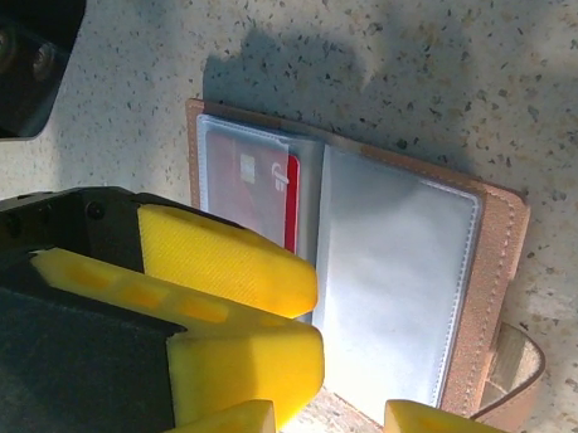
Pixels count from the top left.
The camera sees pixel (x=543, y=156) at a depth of 126 millimetres.
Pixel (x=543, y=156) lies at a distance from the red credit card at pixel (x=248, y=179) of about 108 millimetres.
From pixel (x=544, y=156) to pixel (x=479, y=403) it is 78 millimetres.
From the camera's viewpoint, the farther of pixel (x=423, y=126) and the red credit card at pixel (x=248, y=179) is the red credit card at pixel (x=248, y=179).
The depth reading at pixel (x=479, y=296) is 137 millimetres.
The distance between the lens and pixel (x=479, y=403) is 148 millimetres.
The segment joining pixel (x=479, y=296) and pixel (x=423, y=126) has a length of 54 millimetres.
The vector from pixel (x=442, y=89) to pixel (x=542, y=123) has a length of 30 millimetres.
